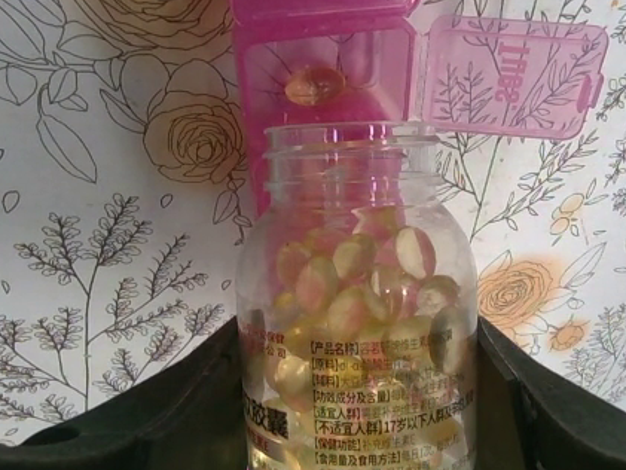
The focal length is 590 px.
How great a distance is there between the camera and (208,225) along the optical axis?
0.562ft

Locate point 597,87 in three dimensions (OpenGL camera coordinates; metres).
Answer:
(0.087, 0.046, -0.172)

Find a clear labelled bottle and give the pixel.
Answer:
(357, 451)

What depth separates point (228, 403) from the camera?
0.109 meters

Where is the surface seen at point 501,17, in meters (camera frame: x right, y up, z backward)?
(0.050, 0.057, -0.150)

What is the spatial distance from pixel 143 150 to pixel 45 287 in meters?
0.053

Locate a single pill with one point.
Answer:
[313, 84]

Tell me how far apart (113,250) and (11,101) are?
48mm

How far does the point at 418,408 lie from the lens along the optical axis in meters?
0.106

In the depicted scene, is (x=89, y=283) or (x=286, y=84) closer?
(x=286, y=84)

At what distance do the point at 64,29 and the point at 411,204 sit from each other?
0.269 feet

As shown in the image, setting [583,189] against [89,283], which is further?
[583,189]

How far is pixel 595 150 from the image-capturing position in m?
0.190

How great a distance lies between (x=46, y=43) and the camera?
13.0 centimetres

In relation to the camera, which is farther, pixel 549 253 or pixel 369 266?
pixel 549 253

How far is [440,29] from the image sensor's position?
0.487 feet

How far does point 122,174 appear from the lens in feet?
0.506

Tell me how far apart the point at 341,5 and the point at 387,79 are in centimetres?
2.0

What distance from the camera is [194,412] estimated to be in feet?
0.294
